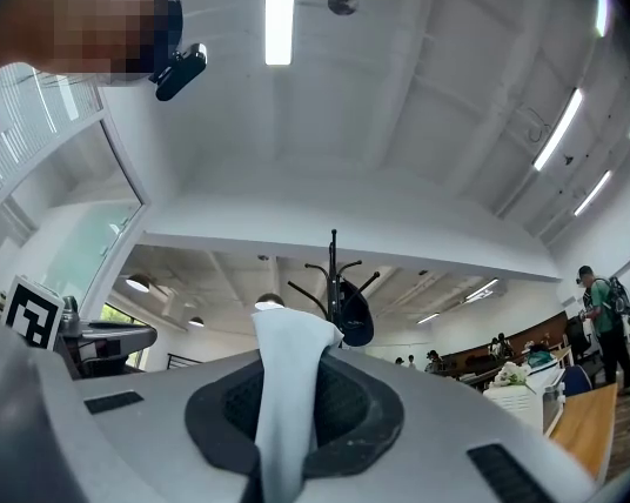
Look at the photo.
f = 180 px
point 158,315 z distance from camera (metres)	4.2
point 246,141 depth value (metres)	2.0
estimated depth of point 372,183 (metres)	2.3
